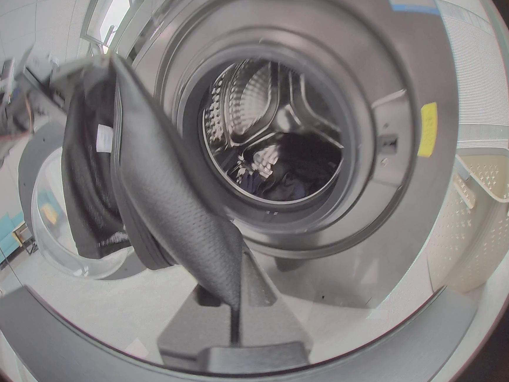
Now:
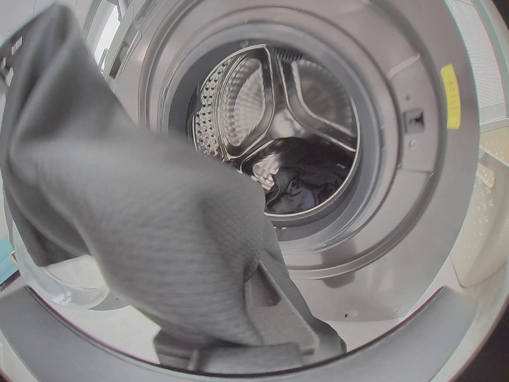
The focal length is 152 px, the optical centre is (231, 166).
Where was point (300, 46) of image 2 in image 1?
[303, 71]
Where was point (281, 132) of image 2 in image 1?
[282, 126]
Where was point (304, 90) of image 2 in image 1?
[308, 92]
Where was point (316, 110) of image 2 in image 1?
[317, 110]
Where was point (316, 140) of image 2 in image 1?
[314, 137]
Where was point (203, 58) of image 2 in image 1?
[219, 65]
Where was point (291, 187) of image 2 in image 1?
[286, 179]
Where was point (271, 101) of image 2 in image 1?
[276, 97]
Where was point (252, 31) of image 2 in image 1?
[264, 52]
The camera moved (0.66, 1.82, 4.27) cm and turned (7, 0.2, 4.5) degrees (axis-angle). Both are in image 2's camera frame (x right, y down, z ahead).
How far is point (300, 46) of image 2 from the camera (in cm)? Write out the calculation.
Same point in image 1: (303, 71)
Lens distortion: too large to triangulate
Estimated depth ~ 10.6 cm
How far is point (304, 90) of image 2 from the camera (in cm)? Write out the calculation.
Same point in image 1: (308, 92)
Lens distortion: too large to triangulate
Estimated depth ~ 34.6 cm
